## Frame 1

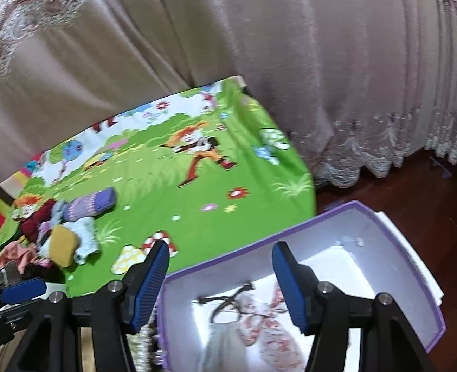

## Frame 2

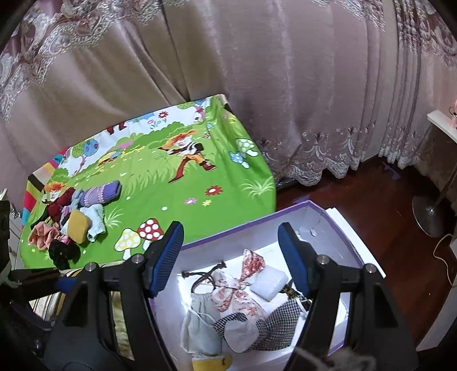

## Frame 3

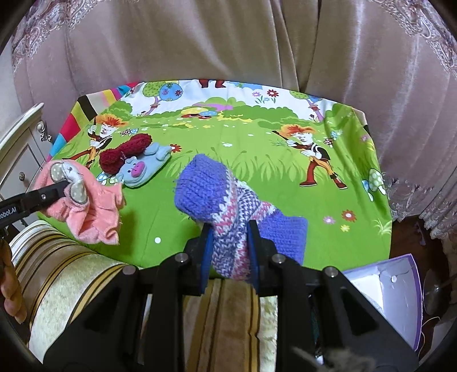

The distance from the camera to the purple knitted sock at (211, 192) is 10.7 centimeters.
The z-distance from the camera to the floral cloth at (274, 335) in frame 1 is 25.1 centimeters.
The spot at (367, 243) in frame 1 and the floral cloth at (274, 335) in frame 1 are 19.5 centimeters apart.
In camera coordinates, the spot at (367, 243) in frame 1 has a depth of 27.8 centimeters.
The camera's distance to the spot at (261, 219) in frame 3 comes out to 13.3 centimeters.
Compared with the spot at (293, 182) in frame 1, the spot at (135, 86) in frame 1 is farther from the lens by 29.0 centimeters.
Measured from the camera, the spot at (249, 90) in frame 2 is 61.8 centimeters away.
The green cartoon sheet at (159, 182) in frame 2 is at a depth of 39.7 centimeters.
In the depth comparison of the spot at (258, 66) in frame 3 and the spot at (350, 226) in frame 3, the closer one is the spot at (350, 226) in frame 3.
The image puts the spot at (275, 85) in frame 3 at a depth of 59.4 centimeters.
